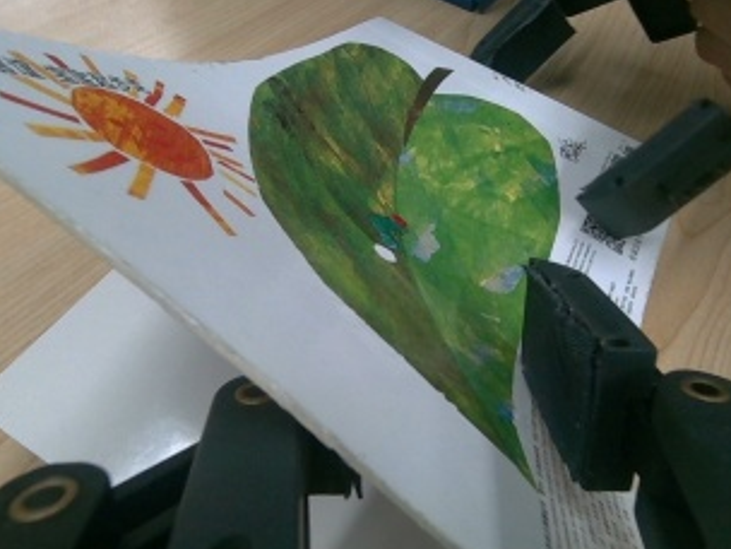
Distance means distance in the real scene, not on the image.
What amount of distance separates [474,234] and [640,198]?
0.053 metres

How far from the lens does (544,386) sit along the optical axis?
8.4 centimetres

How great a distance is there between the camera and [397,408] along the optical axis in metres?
0.079

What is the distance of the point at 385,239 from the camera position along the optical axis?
11.5 centimetres

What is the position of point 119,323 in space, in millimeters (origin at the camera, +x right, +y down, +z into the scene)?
(-70, 14, 151)

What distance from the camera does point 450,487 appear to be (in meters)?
0.073

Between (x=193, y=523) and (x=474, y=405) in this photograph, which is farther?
(x=474, y=405)

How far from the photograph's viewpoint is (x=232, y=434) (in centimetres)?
6.6

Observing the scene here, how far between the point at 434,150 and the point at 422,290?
2.90 inches

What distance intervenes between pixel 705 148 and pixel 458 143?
7.0 centimetres

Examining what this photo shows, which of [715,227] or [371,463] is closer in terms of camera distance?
[371,463]

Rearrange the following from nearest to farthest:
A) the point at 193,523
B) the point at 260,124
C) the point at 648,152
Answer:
the point at 193,523
the point at 260,124
the point at 648,152

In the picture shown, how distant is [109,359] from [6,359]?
1.05 inches

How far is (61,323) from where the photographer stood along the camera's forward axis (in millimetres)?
151

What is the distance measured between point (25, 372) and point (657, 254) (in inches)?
7.52

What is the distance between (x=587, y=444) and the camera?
7.2cm

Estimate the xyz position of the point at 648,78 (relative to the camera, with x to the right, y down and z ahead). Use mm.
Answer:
(127, -88, 227)

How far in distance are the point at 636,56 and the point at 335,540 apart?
24.0 centimetres

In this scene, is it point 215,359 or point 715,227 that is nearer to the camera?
point 215,359

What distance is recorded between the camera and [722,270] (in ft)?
0.555

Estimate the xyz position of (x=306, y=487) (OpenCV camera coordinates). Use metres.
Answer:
(-0.007, 0.025, 0.062)

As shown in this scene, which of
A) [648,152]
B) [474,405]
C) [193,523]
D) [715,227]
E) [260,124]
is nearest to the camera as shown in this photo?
[193,523]

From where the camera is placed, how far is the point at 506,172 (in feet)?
0.541
